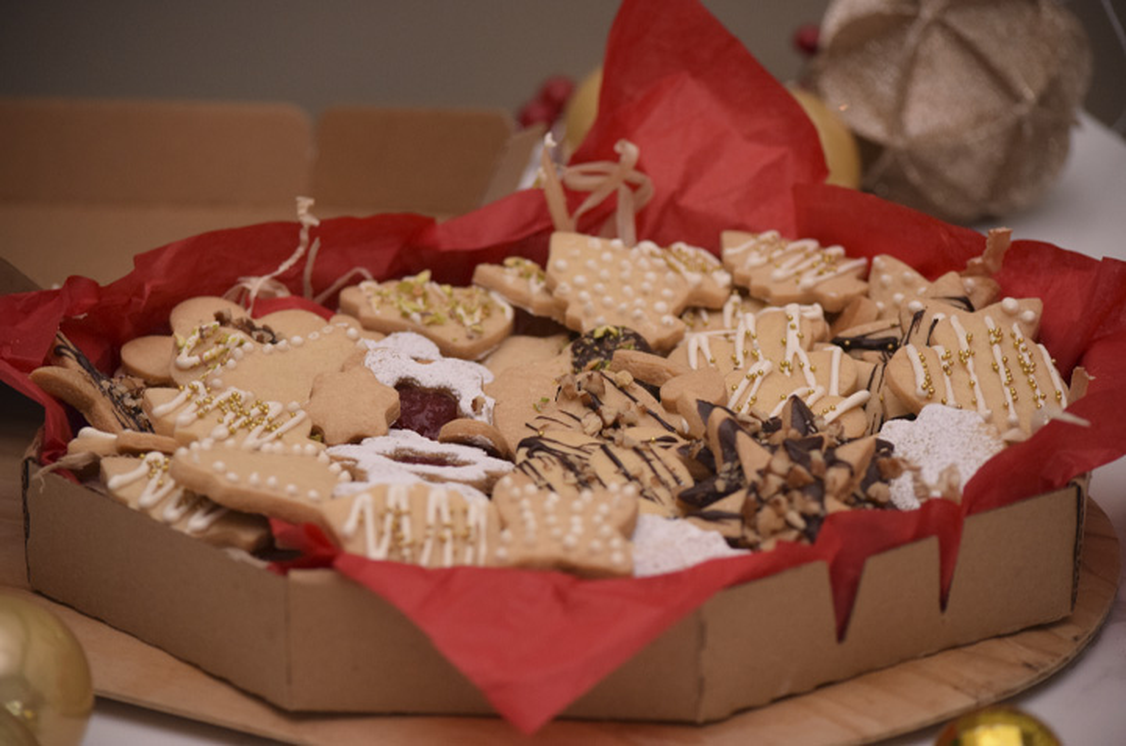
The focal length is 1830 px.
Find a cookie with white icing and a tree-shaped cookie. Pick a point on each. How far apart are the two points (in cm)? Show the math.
Cookie with white icing: at (418, 462), depth ≈ 57.9 cm
Tree-shaped cookie: at (632, 285), depth ≈ 66.6 cm
Gap across the image ≈ 9.3 cm
Depth gap = 66.6 - 57.9 = 8.7 cm
Distance = √(gap across the image² + depth gap²) = √(9.3² + 8.7²) = 12.7 cm
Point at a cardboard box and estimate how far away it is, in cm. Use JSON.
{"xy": [666, 677], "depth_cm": 50.0}
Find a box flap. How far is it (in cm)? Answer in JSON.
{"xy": [407, 158], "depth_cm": 92.1}
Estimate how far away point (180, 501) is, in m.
0.54
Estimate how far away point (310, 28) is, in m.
1.17
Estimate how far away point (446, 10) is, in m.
1.16
